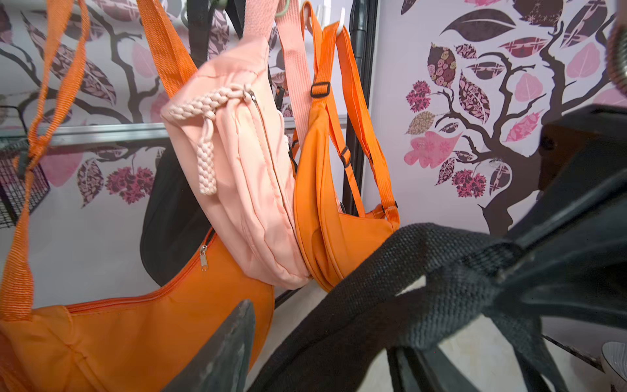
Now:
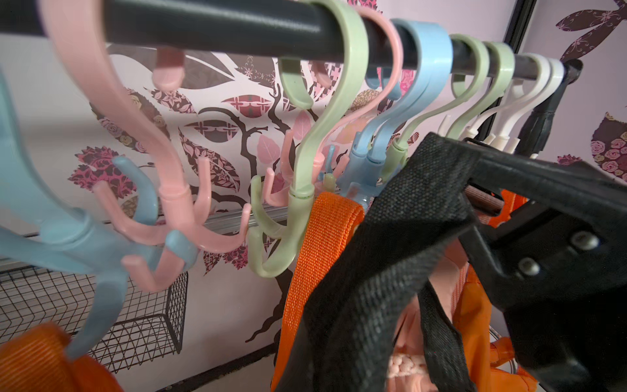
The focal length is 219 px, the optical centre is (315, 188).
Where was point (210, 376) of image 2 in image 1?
hidden
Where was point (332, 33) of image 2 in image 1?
out of view
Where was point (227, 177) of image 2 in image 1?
[93, 84]
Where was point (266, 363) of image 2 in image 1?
hidden
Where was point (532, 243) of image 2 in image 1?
out of view
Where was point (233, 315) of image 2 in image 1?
[127, 264]
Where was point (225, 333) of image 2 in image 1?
[119, 286]
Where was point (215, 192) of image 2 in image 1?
[78, 100]
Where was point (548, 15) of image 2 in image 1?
out of view
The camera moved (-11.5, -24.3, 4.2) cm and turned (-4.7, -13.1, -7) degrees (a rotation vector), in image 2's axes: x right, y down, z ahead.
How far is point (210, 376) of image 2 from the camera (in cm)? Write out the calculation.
In image 1: hidden, so can't triangulate
Depth: about 56.8 cm
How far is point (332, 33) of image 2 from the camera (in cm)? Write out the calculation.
In image 1: out of view, so can't triangulate
Depth: about 7.8 cm
